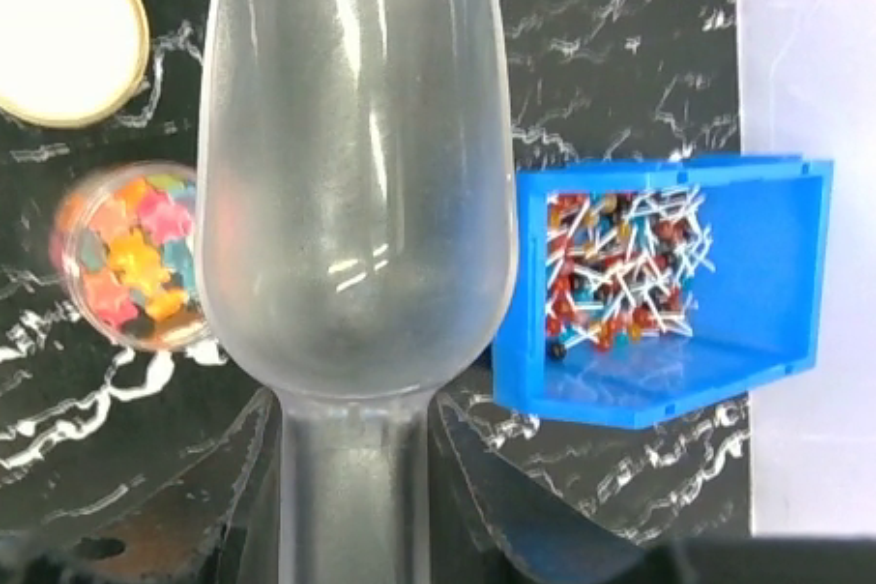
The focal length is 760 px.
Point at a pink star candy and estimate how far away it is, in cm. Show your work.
Pixel: (111, 302)
Edges: (93, 275), (122, 323)
Size in the image = sqrt((122 - 93)^2 + (323 - 275)^2) = 56 px
Physical size ≈ 2.8 cm
Depth = focal length * physical size / size in the image = 760 * 2.8 / 56 = 38.0 cm
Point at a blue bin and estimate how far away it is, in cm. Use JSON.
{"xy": [768, 202], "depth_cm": 55.5}
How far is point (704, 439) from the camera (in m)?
0.69
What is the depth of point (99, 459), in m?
0.40
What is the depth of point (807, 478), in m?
0.70
